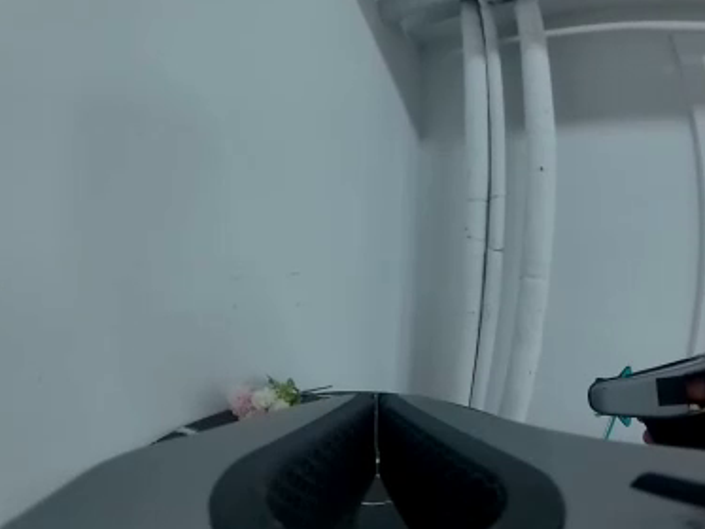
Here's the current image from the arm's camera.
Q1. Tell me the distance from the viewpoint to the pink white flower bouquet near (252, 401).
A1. 0.505 metres

